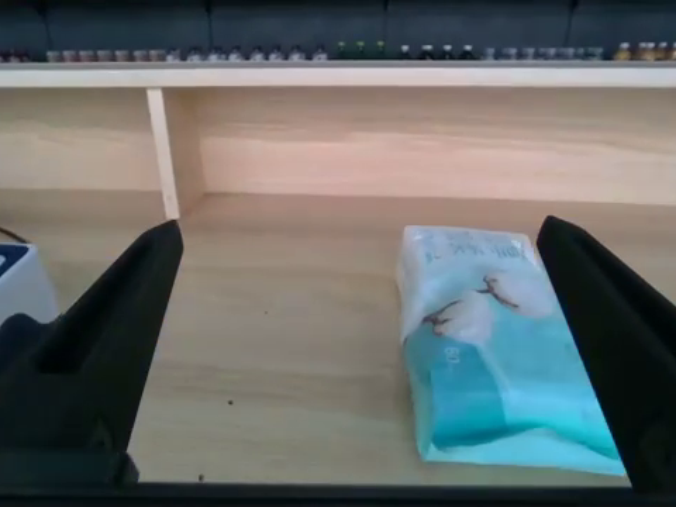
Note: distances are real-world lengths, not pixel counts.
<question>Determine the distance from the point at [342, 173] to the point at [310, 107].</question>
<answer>about 97 millimeters</answer>
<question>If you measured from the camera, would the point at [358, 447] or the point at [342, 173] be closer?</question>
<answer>the point at [358, 447]</answer>
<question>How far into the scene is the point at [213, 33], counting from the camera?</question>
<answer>about 1994 millimeters</answer>
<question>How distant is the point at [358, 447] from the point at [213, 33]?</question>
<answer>about 2105 millimeters</answer>
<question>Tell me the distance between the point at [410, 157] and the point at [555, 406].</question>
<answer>about 430 millimeters</answer>
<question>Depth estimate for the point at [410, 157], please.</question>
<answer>about 608 millimeters</answer>
